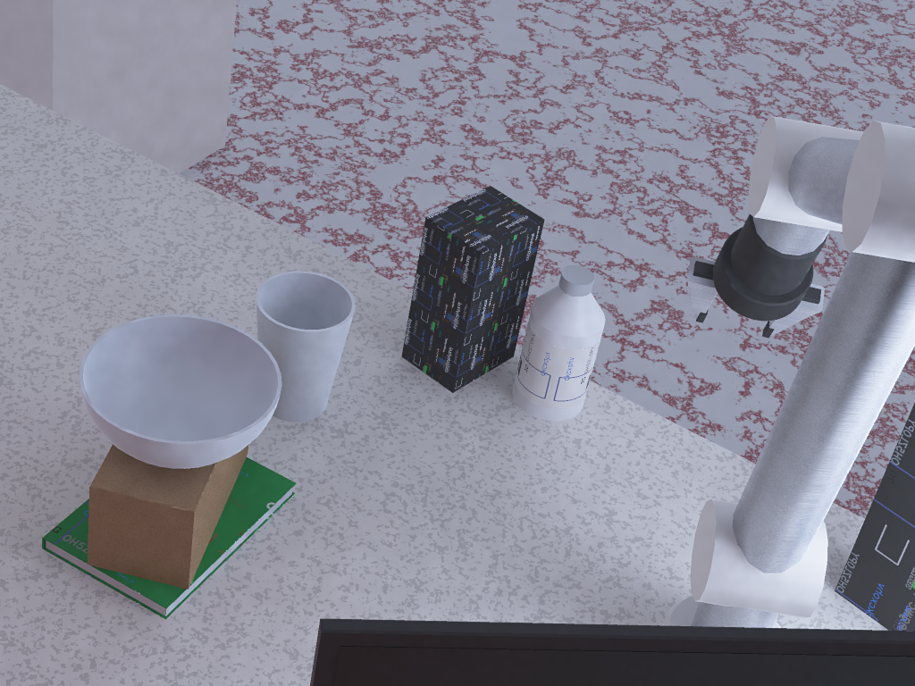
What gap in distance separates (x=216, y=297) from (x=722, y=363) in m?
1.644

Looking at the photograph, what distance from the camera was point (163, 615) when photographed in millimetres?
1305

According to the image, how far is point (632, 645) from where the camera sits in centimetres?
73.5

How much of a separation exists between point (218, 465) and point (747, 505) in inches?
16.17

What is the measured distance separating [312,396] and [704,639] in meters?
0.791

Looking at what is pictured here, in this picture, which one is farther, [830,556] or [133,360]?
[830,556]

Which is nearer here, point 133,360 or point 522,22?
point 133,360

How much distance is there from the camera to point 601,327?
59.79 inches

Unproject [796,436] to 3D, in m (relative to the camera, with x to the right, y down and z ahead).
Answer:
(0.230, 0.063, 1.138)

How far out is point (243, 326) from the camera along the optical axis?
1.602 m

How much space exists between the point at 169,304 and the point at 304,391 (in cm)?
20.9

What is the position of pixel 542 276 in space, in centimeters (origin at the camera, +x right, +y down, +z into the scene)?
(16.5, -12.8, 323.2)

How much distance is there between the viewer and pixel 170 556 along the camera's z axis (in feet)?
4.249

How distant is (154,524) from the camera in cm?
127.7

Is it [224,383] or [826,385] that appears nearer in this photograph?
[826,385]

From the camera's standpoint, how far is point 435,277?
1.525 meters

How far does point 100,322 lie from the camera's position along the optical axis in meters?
1.573
